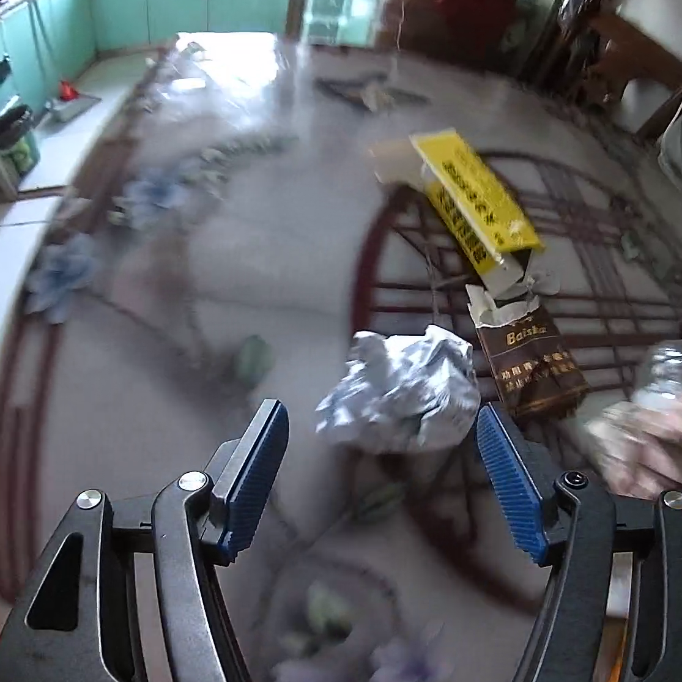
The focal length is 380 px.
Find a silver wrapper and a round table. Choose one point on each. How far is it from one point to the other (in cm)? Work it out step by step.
Silver wrapper: at (400, 386), depth: about 15.4 cm
Round table: at (216, 295), depth: about 20.3 cm
Gap in the image plane: about 11.0 cm
Depth gap = 20.3 - 15.4 = 4.9 cm
Total distance = sqrt(gap in the image plane^2 + depth gap^2) = sqrt(11.0^2 + 4.9^2) = 12.0 cm
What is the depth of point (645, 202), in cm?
40.1
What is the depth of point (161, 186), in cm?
23.3
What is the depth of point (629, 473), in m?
0.148
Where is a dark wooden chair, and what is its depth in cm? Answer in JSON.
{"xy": [643, 68], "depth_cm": 54.8}
